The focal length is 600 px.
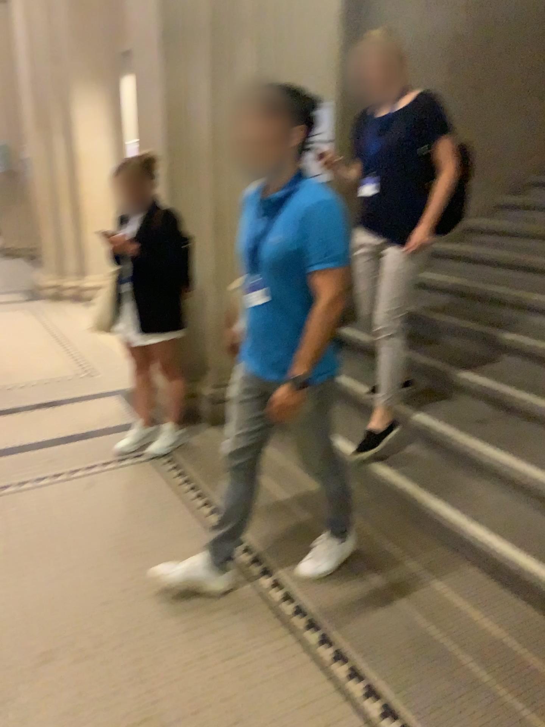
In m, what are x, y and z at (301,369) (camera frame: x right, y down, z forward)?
(0.09, 0.04, 1.91)

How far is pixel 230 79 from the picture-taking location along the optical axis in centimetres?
322

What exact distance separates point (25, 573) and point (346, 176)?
6.89ft

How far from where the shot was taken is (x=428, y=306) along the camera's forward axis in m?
3.75

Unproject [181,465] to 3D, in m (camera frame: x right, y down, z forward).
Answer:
(-0.46, 0.57, 3.09)

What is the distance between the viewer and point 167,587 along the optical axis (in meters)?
2.17

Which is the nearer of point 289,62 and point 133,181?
point 133,181

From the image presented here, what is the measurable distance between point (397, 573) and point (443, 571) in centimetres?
18

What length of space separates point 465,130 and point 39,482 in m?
3.70

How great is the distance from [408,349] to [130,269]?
1.66 m

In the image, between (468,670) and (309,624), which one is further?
(309,624)

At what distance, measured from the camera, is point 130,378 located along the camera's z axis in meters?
4.29

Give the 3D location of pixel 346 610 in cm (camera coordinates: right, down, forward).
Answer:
(26, 88, 208)

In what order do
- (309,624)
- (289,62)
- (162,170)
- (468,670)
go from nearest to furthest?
1. (468,670)
2. (309,624)
3. (289,62)
4. (162,170)

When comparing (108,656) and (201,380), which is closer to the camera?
(108,656)

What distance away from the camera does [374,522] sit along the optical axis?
2.56m

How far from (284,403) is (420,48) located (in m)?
3.18

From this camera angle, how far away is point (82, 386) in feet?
13.7

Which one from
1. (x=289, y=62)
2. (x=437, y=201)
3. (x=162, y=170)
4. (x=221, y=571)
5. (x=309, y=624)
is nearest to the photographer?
(x=309, y=624)

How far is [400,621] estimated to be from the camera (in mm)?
2031

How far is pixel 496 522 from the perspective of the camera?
238 cm

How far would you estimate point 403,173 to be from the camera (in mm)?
2699

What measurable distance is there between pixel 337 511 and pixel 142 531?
828mm
